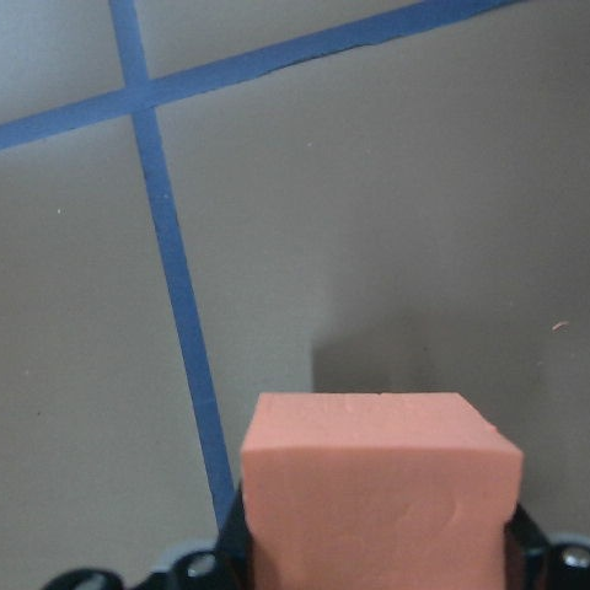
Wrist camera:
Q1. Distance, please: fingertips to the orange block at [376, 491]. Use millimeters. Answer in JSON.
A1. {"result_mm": 39}

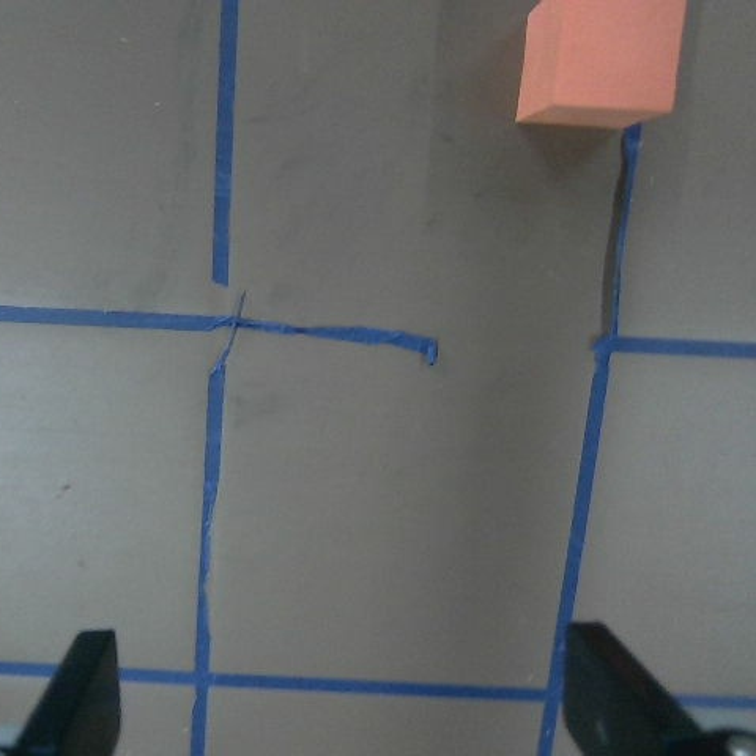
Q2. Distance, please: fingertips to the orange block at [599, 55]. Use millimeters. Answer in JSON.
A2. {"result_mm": 334}

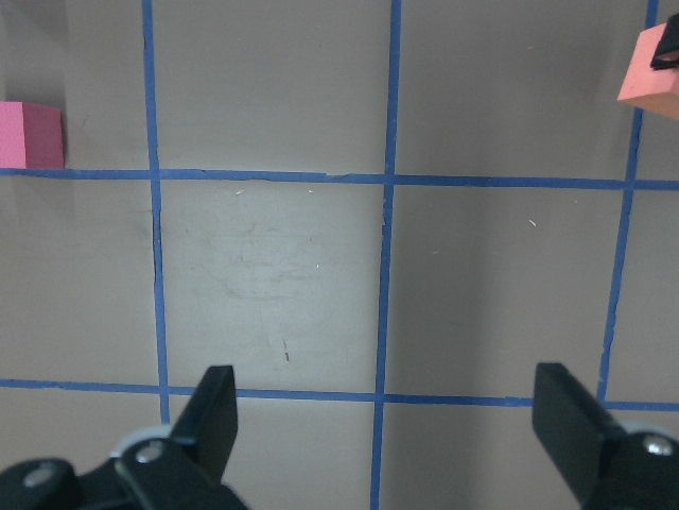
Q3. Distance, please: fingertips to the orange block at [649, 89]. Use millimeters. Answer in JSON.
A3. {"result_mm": 290}

